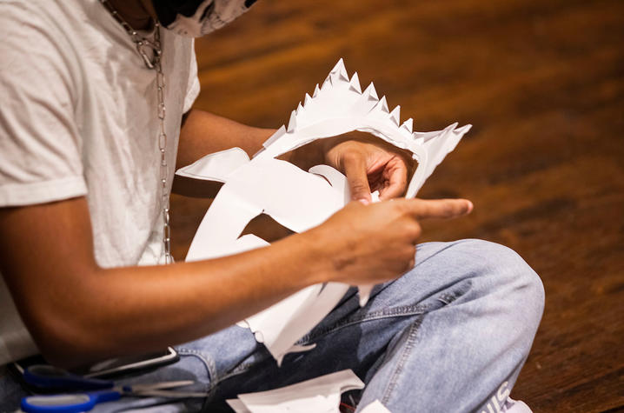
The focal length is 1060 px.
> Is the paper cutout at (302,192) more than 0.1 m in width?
Yes
